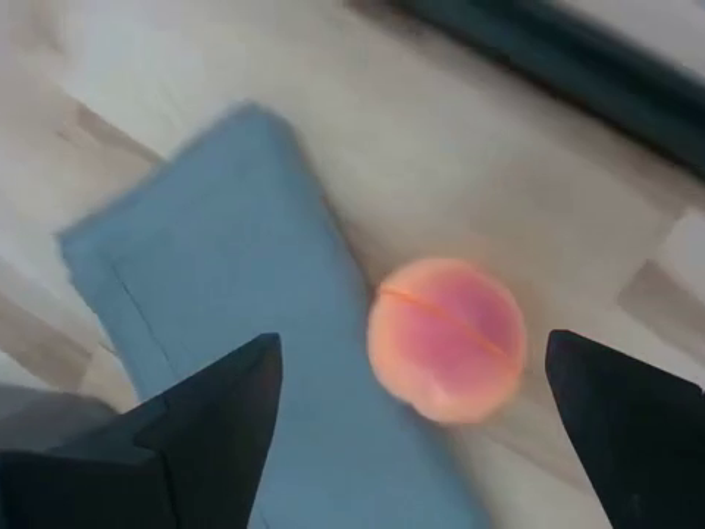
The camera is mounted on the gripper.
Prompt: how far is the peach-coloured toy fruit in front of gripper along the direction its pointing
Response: The peach-coloured toy fruit: 0.031 metres.

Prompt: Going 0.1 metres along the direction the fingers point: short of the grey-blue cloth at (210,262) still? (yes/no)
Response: No.

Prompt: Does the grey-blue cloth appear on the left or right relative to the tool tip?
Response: From what I can see, left.

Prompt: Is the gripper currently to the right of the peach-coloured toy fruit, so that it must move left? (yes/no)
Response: No.

